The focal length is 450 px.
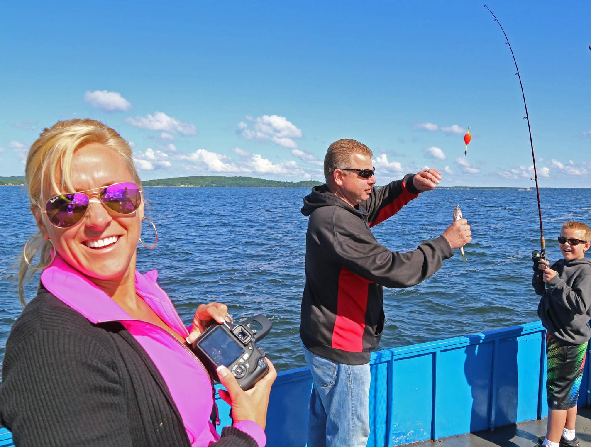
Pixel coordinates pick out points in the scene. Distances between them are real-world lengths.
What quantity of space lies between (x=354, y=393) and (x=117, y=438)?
194cm

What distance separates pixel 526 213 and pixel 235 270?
42.2 metres

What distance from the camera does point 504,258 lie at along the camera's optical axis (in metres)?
19.1

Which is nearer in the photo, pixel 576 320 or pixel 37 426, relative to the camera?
pixel 37 426

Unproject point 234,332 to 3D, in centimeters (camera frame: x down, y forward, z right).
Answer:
(45, 184, -25)

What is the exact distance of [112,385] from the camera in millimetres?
1209

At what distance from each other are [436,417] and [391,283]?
2138mm

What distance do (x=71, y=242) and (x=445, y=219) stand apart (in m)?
39.4

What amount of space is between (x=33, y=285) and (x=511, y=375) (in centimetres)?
1309

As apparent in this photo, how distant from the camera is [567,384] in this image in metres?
3.78

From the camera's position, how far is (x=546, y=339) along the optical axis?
4.05 meters

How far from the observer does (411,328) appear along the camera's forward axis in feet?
34.7

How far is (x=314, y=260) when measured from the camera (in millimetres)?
2898

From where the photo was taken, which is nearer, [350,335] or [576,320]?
[350,335]

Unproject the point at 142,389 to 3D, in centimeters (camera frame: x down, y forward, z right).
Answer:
(49, 131, -45)

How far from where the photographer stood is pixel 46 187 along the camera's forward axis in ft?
4.58

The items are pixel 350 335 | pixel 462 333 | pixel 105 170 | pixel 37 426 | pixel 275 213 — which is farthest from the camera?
pixel 275 213

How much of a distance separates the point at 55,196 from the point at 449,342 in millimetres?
3592

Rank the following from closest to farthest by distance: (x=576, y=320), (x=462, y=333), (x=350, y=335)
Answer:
(x=350, y=335) < (x=576, y=320) < (x=462, y=333)

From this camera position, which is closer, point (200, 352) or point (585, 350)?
point (200, 352)

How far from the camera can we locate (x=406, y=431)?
399 centimetres

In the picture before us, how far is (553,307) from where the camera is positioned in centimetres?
390

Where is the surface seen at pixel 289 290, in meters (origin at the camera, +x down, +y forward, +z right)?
(2.04, 13.67, -0.17)
